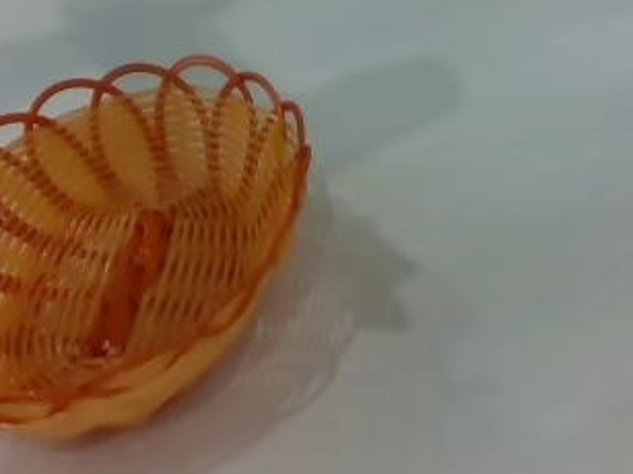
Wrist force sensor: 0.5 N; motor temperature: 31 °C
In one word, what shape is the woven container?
Oval
Is the basket @ (x=104, y=242) set back farther from the camera than the spot at (x=596, y=470)? Write 1 for yes and 0 for no.
1
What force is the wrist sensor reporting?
The wrist force sensor reads 0.5 N.
Between the spot at (x=596, y=464) and the spot at (x=46, y=29), which is at greater depth?
spot at (x=46, y=29)
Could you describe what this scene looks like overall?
A woven basket in orange and yellow tones, with a looped rim, sits on a pale, smooth surface. It is at the left side and partly cut off by the edge of the photo. Soft grey shadows fall across the otherwise bare area to its right.
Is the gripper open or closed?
Can't tell; no gripper is visible.
